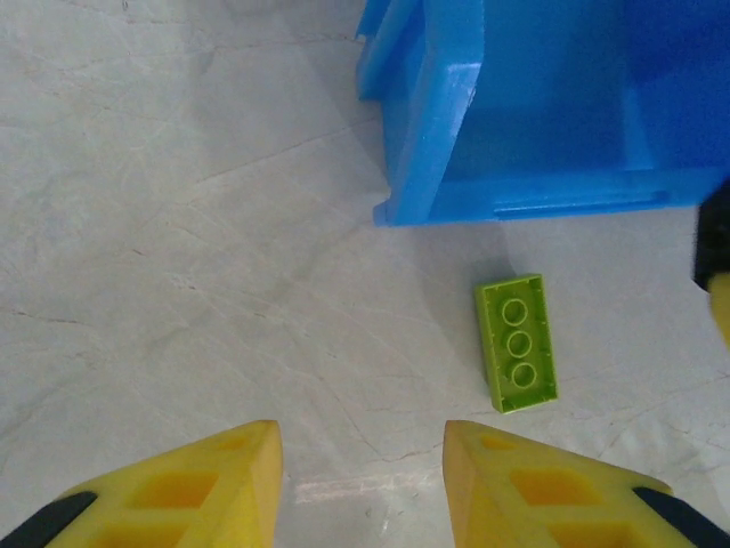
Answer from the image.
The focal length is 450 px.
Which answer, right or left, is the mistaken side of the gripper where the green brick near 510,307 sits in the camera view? left
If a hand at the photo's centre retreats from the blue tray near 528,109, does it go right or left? left
